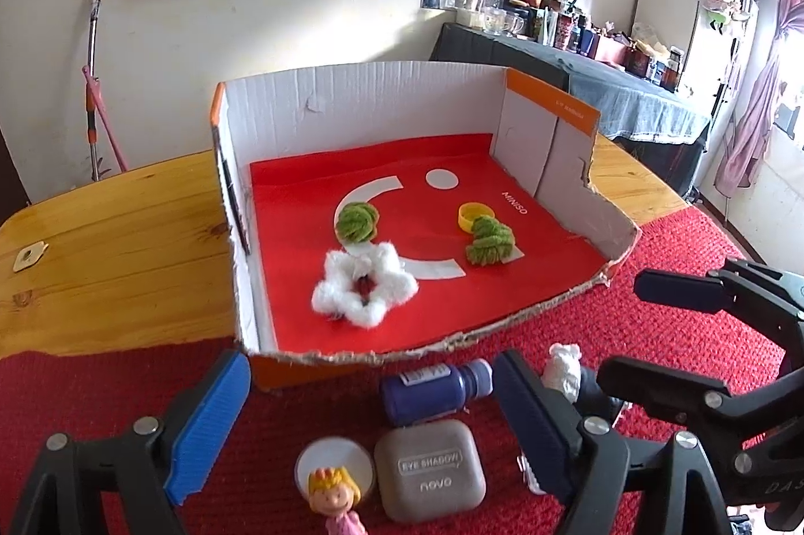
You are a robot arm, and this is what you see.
The real-world width of the white fluffy toy at x=335, y=297 is close to 2.3 inches.
Between the grey rounded case and the white fluffy toy at x=335, y=297, the nearer to the camera turns out to be the grey rounded case.
